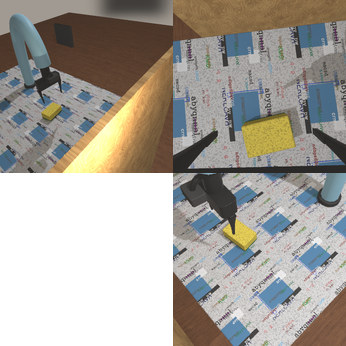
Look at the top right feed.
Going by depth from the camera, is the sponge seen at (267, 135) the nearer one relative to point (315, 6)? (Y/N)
Y
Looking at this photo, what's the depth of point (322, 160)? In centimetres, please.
26.2 cm
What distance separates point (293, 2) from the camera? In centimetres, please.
53.8 cm
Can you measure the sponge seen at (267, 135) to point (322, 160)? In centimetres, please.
15.6 cm
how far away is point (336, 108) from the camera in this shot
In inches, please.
10.5 in
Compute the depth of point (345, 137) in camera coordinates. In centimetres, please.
26.2 cm
